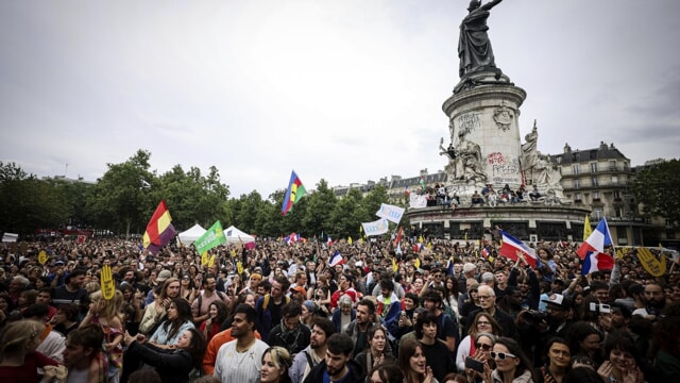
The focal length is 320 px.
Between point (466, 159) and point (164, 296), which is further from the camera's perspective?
point (466, 159)

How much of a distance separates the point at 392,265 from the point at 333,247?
12274mm

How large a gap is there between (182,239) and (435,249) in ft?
70.0

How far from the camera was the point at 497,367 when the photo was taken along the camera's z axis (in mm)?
3330

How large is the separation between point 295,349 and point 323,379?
3.95 ft

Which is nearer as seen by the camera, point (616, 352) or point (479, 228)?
point (616, 352)

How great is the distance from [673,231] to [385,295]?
7754cm

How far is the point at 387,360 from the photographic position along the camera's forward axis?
3.37m

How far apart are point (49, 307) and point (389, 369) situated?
589cm

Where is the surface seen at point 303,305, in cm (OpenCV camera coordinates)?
(-62, 192, 544)

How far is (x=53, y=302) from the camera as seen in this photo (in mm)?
6750

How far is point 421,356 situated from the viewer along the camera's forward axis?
3.36 meters

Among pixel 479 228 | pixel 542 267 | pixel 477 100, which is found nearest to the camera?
pixel 542 267

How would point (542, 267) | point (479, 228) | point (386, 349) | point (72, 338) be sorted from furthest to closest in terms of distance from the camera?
point (479, 228), point (542, 267), point (386, 349), point (72, 338)

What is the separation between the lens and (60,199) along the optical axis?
6019cm

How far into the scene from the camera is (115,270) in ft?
33.5

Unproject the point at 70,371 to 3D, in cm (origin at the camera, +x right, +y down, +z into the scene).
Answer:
(-270, 181, 325)

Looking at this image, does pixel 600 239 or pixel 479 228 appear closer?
pixel 600 239

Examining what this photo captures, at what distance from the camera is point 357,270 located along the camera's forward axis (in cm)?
1096

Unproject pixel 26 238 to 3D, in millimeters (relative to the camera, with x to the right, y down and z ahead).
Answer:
(-42530, 6405, 43812)

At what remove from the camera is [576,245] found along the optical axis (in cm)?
2255

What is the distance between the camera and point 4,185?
3838 centimetres

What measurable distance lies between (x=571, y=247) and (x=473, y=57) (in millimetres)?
21550
